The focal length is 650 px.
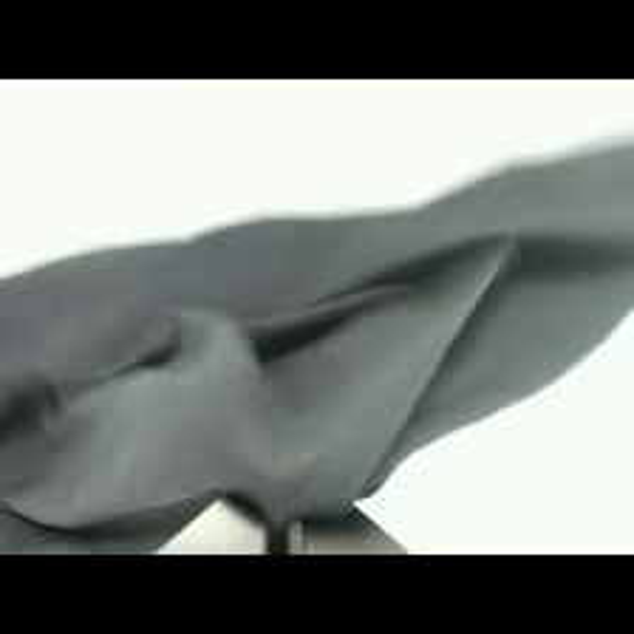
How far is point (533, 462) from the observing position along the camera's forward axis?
15.16 inches

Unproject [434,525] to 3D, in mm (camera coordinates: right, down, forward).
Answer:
(99, 107, 403)

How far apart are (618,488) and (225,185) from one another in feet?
1.105

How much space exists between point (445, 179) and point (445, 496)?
0.202 metres

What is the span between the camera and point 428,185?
16.72 inches

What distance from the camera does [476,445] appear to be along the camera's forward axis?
39.8 cm

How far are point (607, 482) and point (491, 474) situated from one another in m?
0.062

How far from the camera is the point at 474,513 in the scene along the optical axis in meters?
0.395

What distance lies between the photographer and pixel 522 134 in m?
0.397

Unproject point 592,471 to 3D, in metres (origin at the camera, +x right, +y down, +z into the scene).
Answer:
(0.181, 0.068, 0.370)

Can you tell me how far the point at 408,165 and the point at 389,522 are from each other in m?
0.234

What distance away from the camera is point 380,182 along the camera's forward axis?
0.441 meters

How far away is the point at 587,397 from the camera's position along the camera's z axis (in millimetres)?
375

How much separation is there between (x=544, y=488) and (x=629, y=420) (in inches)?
2.37

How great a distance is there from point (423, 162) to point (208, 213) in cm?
16.8

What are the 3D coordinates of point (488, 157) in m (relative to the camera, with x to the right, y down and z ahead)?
(0.133, -0.122, 0.407)

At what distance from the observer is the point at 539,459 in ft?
1.259

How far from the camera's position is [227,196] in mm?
497
